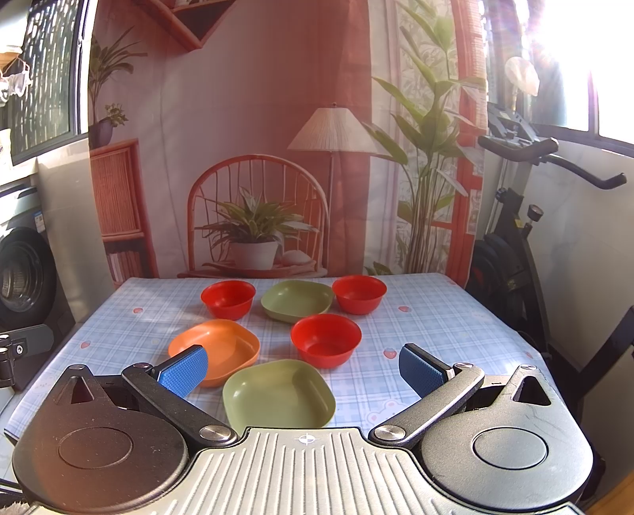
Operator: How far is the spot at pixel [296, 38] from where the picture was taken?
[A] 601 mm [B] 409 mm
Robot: A
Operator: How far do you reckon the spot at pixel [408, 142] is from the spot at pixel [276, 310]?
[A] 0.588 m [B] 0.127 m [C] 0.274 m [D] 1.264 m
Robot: A
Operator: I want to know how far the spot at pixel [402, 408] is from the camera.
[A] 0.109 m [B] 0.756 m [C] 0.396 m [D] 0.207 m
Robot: C
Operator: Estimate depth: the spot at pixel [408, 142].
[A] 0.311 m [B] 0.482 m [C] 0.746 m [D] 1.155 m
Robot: C
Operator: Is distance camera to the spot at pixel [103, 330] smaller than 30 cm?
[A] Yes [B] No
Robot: B
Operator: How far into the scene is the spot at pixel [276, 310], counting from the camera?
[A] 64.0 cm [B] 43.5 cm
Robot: A
